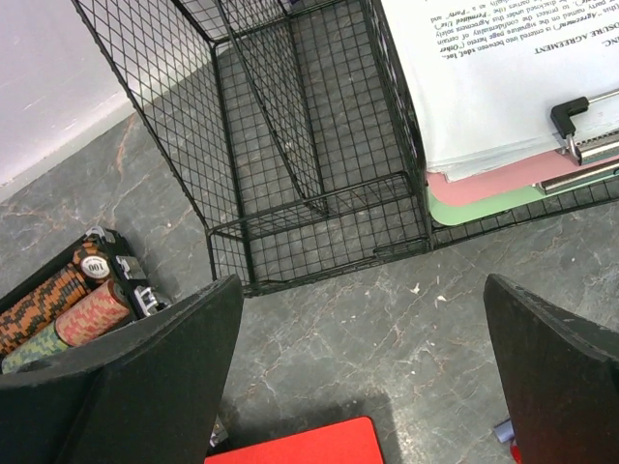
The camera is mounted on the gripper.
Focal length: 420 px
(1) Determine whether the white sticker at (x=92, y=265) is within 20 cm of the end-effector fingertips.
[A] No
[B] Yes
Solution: A
